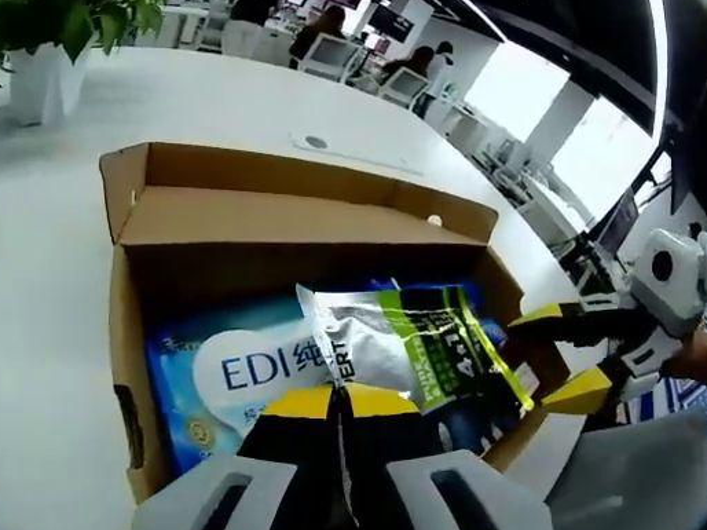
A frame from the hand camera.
how far away is the spot at pixel (281, 73) from the blue wipes pack @ (242, 376)
[centimeters] 87.2
the blue wipes pack @ (242, 376) further than 8 centimeters from cam
Return a boolean. true
Of the spot at pixel (348, 69) and the spot at pixel (388, 186), which sits deeper in the scene? spot at pixel (348, 69)
Length of the straight line joining the spot at pixel (466, 465) and the spot at pixel (216, 292)? [centimeters] 14.1
Would the spot at pixel (213, 200) be farther from the viewpoint than the spot at pixel (350, 46)? Return a boolean. false
Compare the depth of the spot at pixel (216, 292) and the spot at pixel (466, 465). Which is farther? spot at pixel (216, 292)
What's the camera depth reading for the spot at pixel (281, 73)? [centimeters] 71.9
